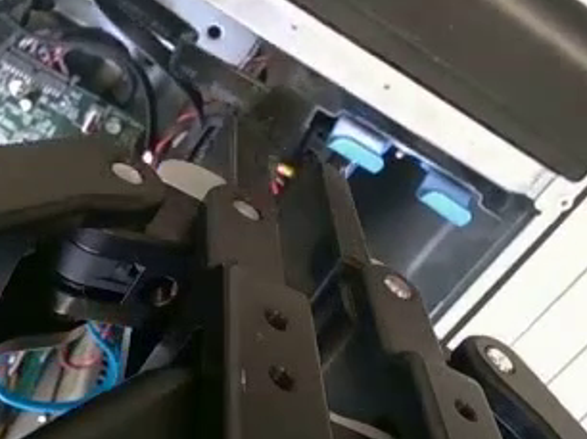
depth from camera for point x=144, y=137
Approx. 13.9 in.
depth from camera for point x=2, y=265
Approx. 3.8 in.
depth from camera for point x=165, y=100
Approx. 13.9 in.
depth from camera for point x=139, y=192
Approx. 4.4 in.
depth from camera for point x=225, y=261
Approx. 4.1 in.
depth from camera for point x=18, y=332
Approx. 4.1 in.
